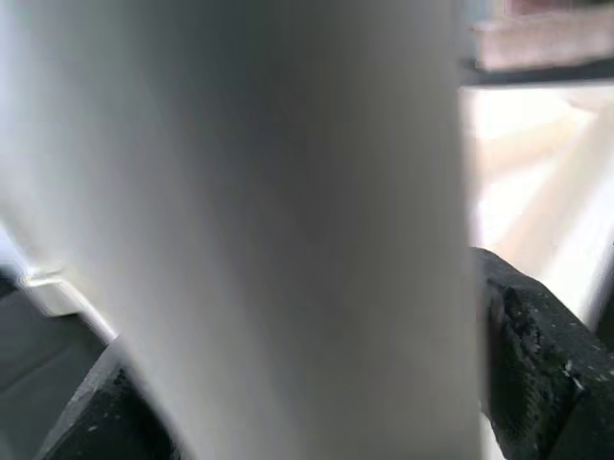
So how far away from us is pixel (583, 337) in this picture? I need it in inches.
2.4

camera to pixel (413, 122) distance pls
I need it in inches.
2.2

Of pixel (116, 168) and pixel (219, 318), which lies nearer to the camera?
pixel (219, 318)

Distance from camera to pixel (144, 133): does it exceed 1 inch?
Yes

